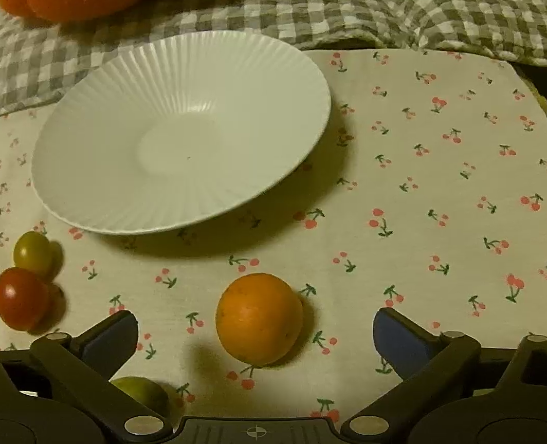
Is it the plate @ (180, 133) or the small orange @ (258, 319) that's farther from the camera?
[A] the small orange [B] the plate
B
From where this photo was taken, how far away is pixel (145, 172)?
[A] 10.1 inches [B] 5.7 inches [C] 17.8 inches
A
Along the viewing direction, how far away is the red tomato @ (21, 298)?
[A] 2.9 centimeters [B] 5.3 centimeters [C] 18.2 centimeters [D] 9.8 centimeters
C
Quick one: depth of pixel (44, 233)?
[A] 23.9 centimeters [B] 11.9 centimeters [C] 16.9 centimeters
A
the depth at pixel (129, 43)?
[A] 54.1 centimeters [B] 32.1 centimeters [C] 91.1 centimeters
B
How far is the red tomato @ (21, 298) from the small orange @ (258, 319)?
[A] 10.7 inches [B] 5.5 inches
B
